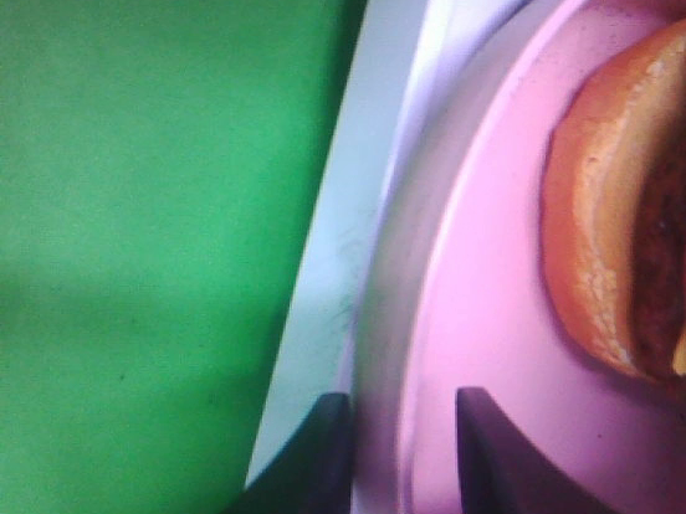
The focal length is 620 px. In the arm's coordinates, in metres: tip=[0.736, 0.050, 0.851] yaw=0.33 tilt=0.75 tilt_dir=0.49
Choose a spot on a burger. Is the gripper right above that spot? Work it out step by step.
Burger: at (669, 183)
Going straight down, the gripper lands at: (212, 356)
Error right in the picture ≈ 0.086 m
Error up in the picture ≈ 0.049 m
Picture right, in the arm's axes = (cos(yaw), sin(yaw)) = (cos(0.33), sin(0.33)) = (0.946, 0.324)
Picture up, in the arm's axes = (-sin(yaw), cos(yaw)) = (-0.324, 0.946)
Move = error right × picture right + error up × picture up = 0.086 × (0.946, 0.324) + 0.049 × (-0.324, 0.946) = (0.065, 0.074) m
Goal = tip + move = (0.736, 0.050) + (0.065, 0.074) = (0.801, 0.124) m
Distance to move = √(0.065² + 0.074²) = 0.098 m
Lined up (within 0.02 m)? 0.098 ≥ 0.02, so no
